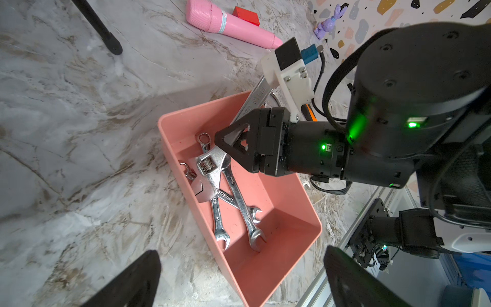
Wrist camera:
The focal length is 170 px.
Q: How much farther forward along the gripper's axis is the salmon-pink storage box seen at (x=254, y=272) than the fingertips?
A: 9.1 cm.
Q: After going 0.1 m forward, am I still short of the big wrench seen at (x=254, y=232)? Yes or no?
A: Yes.
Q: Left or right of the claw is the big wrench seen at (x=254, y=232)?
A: Right.
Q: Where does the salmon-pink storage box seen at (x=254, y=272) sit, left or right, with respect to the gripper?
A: Right.
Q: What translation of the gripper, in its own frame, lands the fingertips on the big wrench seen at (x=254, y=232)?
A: 1.9 cm right, 14.3 cm down and 14.0 cm forward.
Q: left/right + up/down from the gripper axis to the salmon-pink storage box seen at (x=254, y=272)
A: 1.7 cm right and 16.2 cm down.
